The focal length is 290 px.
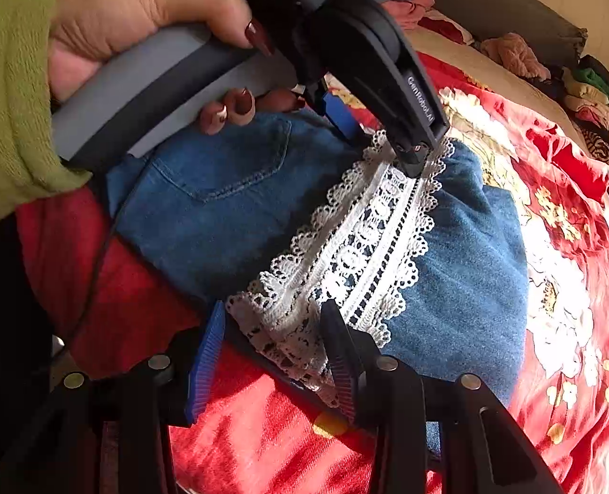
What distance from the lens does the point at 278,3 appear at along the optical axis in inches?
2.95

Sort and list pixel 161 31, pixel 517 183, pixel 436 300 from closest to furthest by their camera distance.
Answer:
pixel 161 31 → pixel 436 300 → pixel 517 183

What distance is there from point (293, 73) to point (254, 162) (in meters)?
0.077

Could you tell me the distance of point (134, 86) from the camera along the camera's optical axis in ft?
0.282

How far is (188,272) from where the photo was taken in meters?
0.146

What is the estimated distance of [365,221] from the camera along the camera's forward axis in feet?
0.520

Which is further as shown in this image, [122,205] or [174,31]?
[122,205]

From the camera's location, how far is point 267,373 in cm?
12.9

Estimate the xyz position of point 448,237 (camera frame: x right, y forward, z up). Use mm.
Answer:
(86, 159, 5)

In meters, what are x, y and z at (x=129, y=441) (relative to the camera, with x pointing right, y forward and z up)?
(-0.035, 0.043, -0.042)

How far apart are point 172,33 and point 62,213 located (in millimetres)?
161

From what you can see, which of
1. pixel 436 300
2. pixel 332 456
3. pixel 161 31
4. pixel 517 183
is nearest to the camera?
pixel 161 31

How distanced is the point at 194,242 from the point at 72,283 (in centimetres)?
9.0

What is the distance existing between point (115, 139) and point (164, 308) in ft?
0.297

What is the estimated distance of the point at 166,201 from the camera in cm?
16.4

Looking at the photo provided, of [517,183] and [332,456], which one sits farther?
[517,183]

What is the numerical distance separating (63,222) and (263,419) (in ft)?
0.611

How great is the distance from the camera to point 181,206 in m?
0.165

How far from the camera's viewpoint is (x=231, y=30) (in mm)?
84

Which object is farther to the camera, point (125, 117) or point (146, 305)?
point (146, 305)

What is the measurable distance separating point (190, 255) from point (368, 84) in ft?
0.408

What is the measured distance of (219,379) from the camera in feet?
0.416

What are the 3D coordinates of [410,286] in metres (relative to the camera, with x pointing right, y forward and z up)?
(0.055, 0.142, -0.020)
